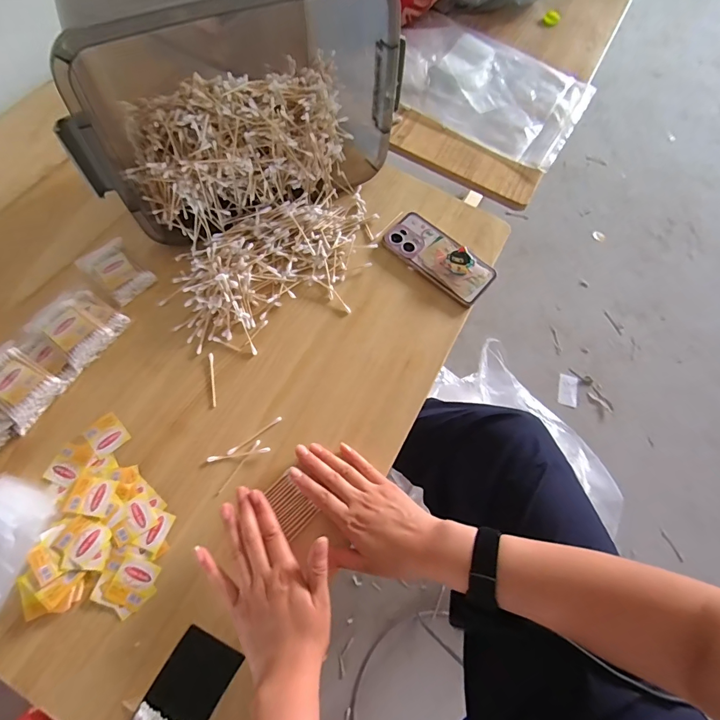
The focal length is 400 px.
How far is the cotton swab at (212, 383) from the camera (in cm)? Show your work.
Edge pixels: (210, 352), (213, 408)
Actual size across the view ≈ 6.9 cm
Size in the image = √((213 - 210)² + (408 - 352)²) = 56 px
Depth = focal length · actual size / size in the image = 400 · 6.9 / 56 = 49.3 cm
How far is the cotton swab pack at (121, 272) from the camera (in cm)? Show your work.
Edge pixels: (96, 249), (139, 295)
Actual size across the view ≈ 8.2 cm
Size in the image = √((139 - 96)² + (295 - 249)²) = 63 px
Depth = focal length · actual size / size in the image = 400 · 8.2 / 63 = 52.1 cm
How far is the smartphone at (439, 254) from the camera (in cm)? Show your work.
Edge pixels: (391, 225), (482, 293)
Actual size across the view ≈ 16.6 cm
Size in the image = √((482 - 391)² + (293 - 225)²) = 114 px
Depth = focal length · actual size / size in the image = 400 · 16.6 / 114 = 58.2 cm
